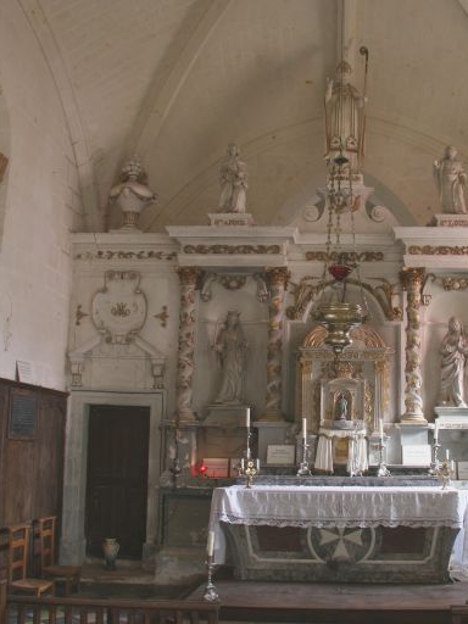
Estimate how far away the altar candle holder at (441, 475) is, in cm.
1067.6
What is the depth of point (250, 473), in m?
10.586
